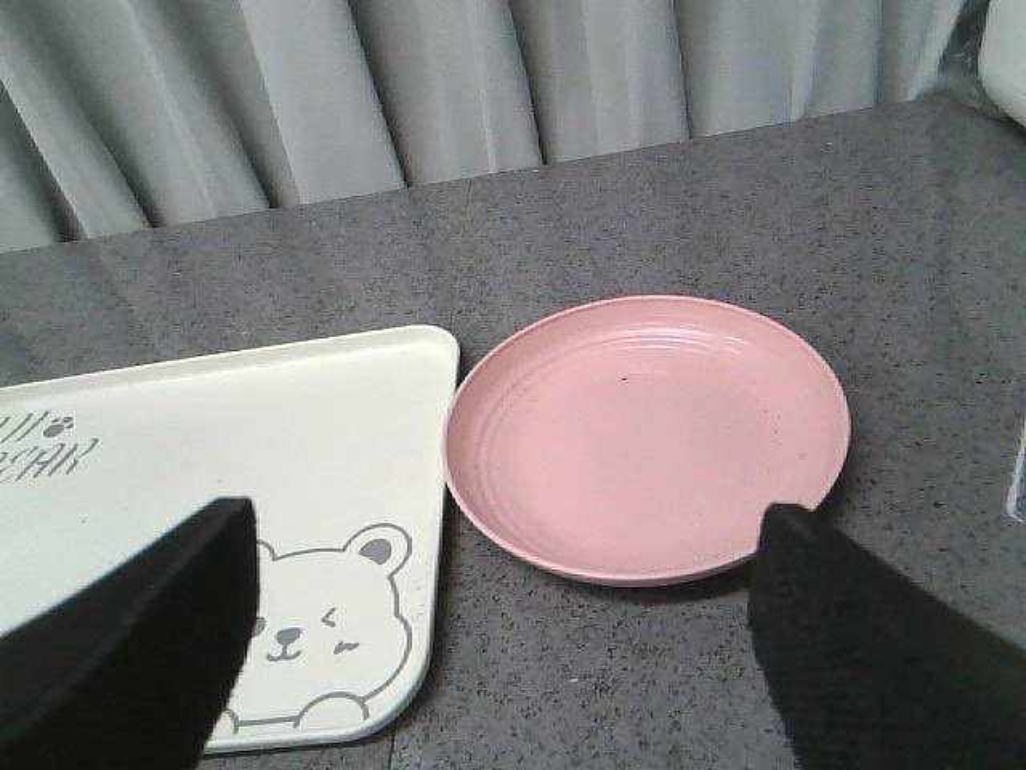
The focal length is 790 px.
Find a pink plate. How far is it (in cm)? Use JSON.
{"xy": [626, 440], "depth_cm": 42.0}
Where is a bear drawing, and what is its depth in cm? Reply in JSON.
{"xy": [329, 645], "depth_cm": 35.6}
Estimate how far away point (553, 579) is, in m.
0.364
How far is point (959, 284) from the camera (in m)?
0.478
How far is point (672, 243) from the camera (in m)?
0.573
